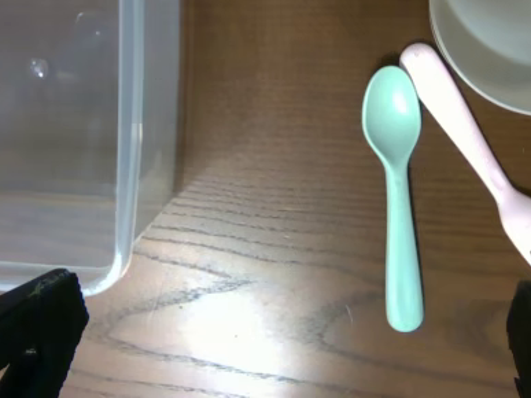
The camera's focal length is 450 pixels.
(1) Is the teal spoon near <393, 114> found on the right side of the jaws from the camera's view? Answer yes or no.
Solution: Yes.
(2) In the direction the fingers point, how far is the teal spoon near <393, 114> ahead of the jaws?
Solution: About 17.0 centimeters.
